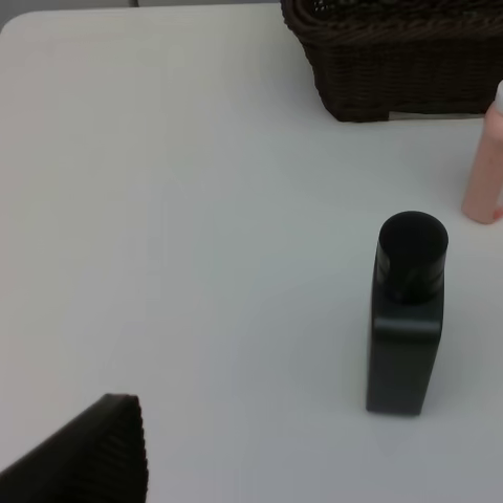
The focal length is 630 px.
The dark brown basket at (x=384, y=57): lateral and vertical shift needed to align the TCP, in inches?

About 1.5 inches to the right and 1.0 inches up.

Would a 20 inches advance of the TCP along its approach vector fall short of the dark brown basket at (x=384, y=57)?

no

